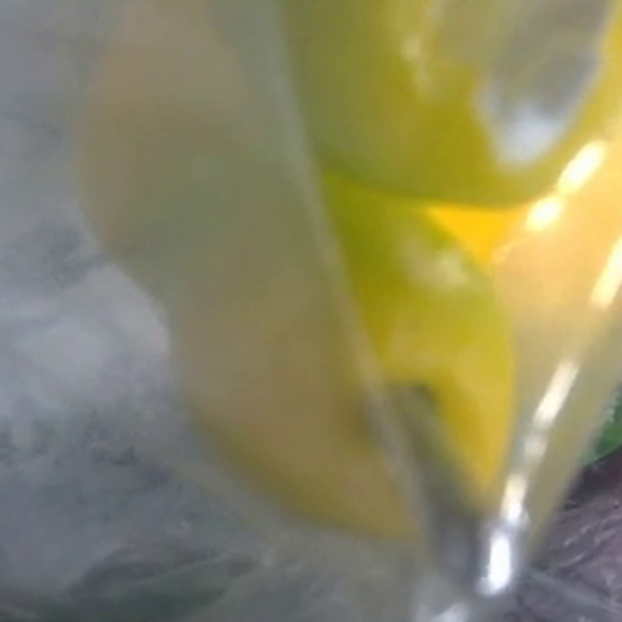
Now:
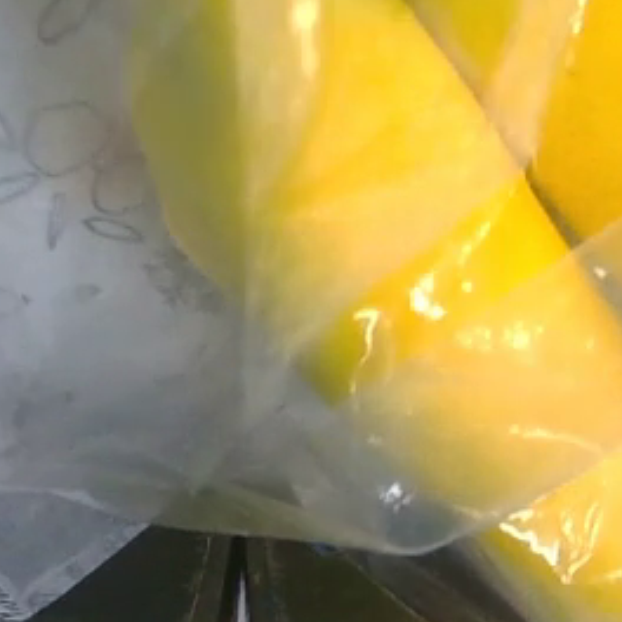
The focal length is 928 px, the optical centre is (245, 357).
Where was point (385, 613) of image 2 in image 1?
on the gripper
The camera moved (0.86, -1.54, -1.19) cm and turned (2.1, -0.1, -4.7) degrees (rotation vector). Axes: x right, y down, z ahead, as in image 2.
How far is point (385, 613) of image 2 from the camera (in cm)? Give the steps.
In image 1: it moves with the camera, so can't triangulate
Depth by eye ≈ 8.4 cm
